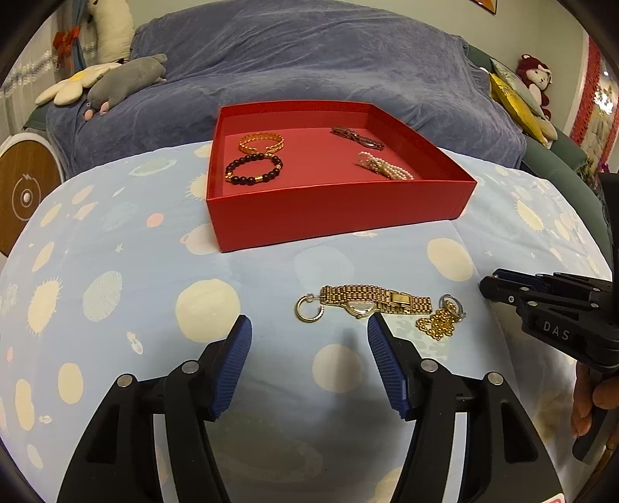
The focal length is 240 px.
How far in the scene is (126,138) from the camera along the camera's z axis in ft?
1.921

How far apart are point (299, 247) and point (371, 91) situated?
765 millimetres

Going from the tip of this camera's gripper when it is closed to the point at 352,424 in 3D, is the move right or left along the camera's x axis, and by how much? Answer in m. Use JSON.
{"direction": "right", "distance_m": 0.023}

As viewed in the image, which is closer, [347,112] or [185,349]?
[185,349]

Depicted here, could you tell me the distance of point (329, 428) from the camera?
10.4 cm

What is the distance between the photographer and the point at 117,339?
0.119 meters

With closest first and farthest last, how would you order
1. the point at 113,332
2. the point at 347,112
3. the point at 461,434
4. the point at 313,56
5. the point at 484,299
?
the point at 461,434 → the point at 113,332 → the point at 484,299 → the point at 347,112 → the point at 313,56

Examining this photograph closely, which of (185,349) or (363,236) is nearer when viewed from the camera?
(185,349)

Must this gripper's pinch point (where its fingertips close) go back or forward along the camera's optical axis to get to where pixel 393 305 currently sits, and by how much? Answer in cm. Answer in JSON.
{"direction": "forward", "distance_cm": 2.2}

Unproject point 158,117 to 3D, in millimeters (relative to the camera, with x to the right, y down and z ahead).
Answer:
(-514, -479, 580)

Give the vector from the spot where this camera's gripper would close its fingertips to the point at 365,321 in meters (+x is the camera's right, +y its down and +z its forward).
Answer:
(0.035, 0.005, 0.017)

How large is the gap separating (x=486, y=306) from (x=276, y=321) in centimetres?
16.7

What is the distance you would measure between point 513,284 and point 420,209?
4.15 inches

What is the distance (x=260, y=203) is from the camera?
147 millimetres

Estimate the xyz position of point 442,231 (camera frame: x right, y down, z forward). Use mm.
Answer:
(128, -28, 209)

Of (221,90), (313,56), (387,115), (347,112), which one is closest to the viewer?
(387,115)

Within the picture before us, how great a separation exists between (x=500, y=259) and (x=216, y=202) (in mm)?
264

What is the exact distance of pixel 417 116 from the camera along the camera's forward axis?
69.2 centimetres

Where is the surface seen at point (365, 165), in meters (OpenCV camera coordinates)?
(0.065, -0.113, 0.266)

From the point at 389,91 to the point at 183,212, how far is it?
830 mm

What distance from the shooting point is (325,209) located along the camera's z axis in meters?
0.167

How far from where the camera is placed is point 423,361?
0.251 feet

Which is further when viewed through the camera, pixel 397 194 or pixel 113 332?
pixel 397 194

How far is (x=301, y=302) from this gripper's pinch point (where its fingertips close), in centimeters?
2.4

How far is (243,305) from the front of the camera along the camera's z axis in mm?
148

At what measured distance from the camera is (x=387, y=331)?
9.9cm

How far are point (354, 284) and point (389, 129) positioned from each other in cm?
26.5
